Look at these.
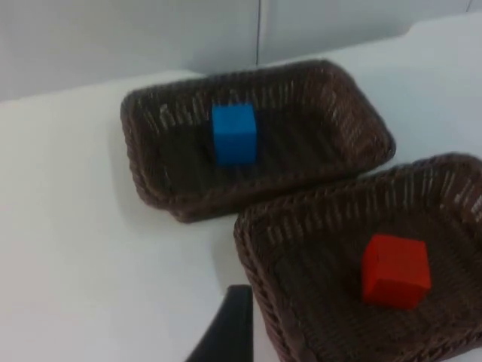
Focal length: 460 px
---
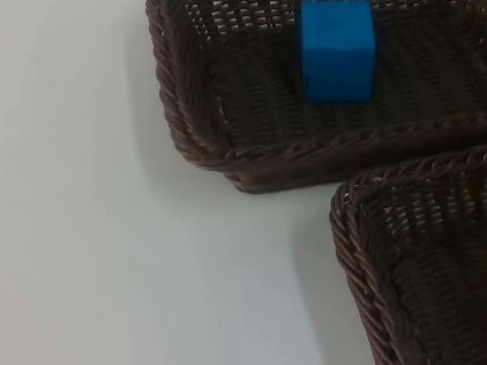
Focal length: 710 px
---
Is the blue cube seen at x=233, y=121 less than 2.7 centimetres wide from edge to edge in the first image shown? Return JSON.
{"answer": false}

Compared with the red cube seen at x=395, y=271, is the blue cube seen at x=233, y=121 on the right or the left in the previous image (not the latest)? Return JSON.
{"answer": "left"}

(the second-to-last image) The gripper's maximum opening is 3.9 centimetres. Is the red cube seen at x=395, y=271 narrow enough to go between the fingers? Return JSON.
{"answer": false}

